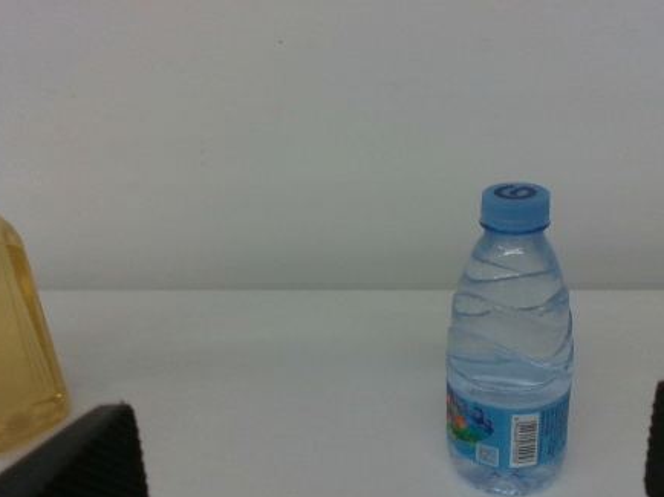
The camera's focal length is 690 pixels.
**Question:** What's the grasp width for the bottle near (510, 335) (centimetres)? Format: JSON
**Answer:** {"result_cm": 6.0}

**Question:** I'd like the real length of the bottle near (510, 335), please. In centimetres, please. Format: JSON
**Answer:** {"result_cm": 16.3}

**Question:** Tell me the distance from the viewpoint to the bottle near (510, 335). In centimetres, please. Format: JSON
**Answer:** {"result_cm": 33.4}

